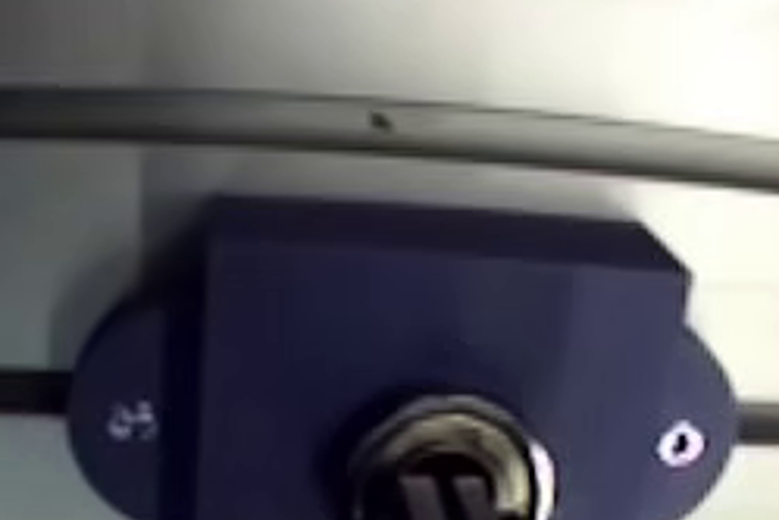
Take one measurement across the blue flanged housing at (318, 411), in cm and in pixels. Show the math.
Actual size ≈ 11.5 cm
Edge pixels: (71, 439), (721, 368)
Size in pixels = sqrt((721 - 71)^2 + (439 - 368)^2) = 654 px
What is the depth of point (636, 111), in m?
0.187
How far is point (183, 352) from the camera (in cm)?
19.5
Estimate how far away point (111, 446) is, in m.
0.204
